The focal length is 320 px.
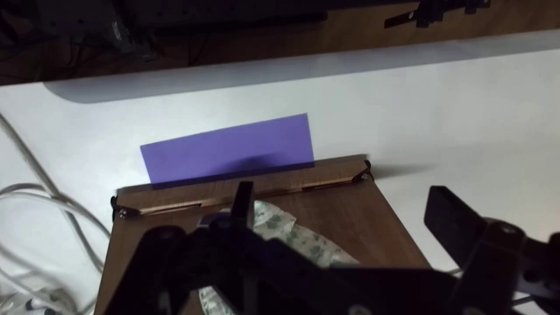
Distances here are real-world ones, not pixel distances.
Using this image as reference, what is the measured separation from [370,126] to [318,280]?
1.579ft

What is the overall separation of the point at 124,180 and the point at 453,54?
55.8cm

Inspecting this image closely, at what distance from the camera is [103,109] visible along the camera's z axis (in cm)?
43.7

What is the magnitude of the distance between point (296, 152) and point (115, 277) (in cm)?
30.2

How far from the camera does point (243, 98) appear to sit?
0.475 metres

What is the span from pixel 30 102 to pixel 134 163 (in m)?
0.147

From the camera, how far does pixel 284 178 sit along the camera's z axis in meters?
0.496

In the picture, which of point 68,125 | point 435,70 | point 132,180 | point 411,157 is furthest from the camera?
point 411,157

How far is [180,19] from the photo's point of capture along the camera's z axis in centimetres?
41.4

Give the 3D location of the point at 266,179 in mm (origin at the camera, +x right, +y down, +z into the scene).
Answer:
(-23, 32, 494)

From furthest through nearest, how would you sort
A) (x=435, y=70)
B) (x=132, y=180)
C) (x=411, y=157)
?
(x=411, y=157) > (x=435, y=70) > (x=132, y=180)

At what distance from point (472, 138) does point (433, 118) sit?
0.097 metres

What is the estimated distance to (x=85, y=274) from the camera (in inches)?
19.97

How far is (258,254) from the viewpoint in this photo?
3.61 inches

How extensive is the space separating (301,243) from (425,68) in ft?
1.143

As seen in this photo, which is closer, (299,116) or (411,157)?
(299,116)

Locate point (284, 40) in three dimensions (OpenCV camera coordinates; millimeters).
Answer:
(10, -432, 1172)

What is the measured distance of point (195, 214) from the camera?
460 millimetres

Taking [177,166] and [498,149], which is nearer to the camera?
[177,166]

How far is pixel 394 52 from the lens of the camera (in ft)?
1.693

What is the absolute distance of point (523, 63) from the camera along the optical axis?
22.22 inches

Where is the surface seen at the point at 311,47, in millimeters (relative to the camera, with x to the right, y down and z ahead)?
(111, -419, 1199)

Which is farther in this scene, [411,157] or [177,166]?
[411,157]
